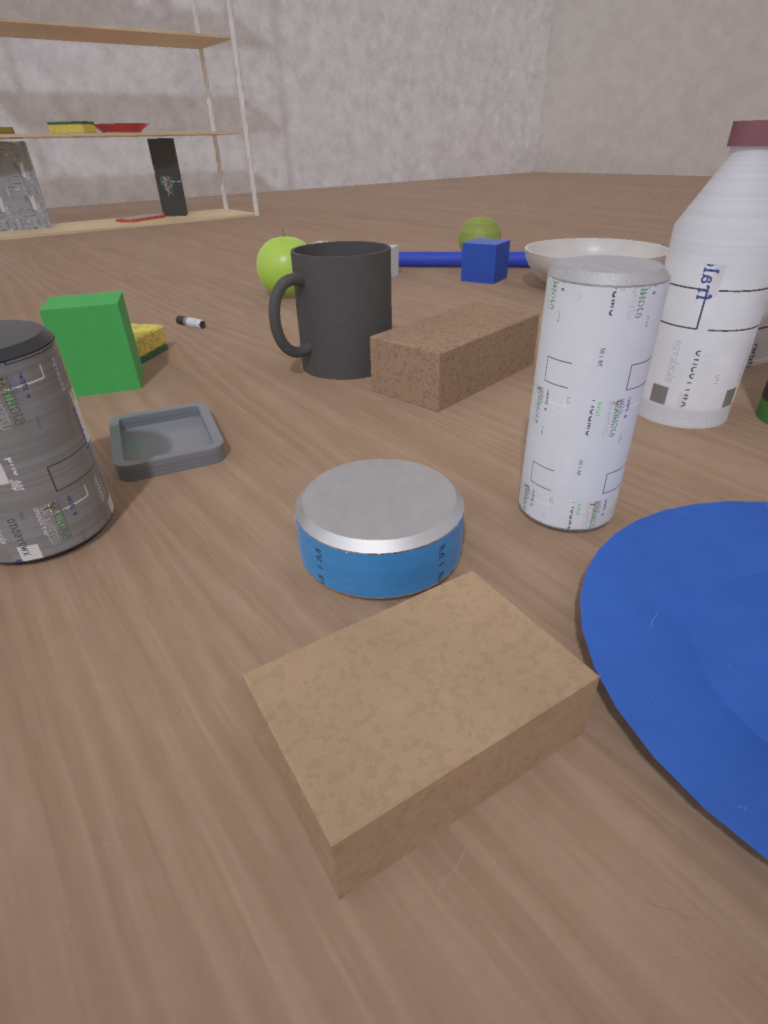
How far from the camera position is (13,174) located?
57.33 inches

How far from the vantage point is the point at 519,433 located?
414 mm

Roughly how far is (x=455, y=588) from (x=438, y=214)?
170.0 cm

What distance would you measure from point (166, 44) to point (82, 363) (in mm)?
1649

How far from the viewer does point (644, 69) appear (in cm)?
289.4

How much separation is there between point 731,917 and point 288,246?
78.9 cm

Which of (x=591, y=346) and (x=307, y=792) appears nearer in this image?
(x=307, y=792)

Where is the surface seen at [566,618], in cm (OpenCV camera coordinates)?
(8.3, 4.8, 25.4)

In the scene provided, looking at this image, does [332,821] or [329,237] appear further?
[329,237]

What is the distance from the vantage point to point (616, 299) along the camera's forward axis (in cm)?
23.7

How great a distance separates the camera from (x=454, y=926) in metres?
0.155

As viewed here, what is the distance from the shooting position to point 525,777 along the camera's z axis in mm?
191

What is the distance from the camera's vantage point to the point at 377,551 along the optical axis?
247 mm

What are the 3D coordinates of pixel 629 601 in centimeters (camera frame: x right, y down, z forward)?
(10.8, 3.9, 24.5)

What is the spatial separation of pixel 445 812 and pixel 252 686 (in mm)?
73

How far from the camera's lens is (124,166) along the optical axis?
88.80 inches

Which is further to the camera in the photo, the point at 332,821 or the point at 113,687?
the point at 113,687

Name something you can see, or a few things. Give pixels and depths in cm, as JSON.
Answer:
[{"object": "box", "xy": [452, 354], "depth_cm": 43.5}, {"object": "tray", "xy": [164, 439], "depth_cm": 41.3}]
